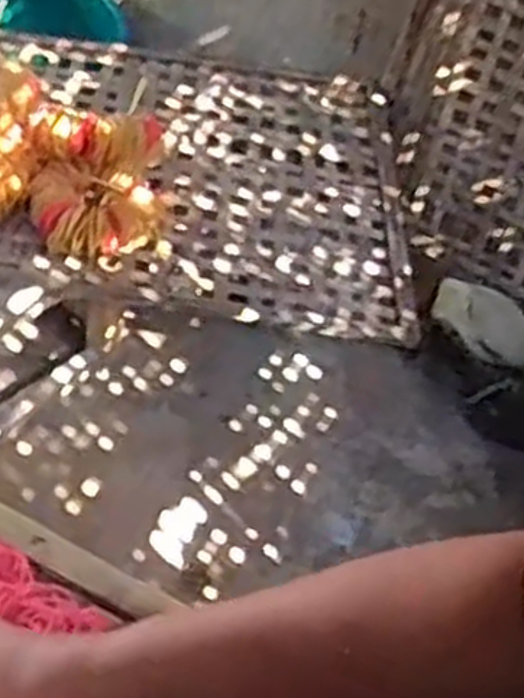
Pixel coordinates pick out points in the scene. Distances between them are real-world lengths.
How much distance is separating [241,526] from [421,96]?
2.566ft

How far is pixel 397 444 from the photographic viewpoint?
68.55 inches

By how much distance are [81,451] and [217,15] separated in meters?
0.896

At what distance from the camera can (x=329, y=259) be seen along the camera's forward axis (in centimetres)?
153.1

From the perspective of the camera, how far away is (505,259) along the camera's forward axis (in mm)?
1804

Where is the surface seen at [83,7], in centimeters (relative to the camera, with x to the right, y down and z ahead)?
(-37.7, -72.8, 210.0)

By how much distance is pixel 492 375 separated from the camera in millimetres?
1794

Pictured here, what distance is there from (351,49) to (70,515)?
0.971 m

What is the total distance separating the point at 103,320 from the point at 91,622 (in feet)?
3.643

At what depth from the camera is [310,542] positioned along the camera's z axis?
1629mm

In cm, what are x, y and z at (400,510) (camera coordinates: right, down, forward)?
(21.1, 25.0, 168.4)

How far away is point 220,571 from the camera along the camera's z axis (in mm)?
1559

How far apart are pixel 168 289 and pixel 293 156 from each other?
14.49 inches

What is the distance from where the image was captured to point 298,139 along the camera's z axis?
5.563 ft

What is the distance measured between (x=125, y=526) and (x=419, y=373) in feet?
1.882

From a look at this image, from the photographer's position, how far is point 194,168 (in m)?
1.591

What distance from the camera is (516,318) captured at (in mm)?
1811

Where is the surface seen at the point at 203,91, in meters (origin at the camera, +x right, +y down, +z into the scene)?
(-0.100, -0.444, 1.734)
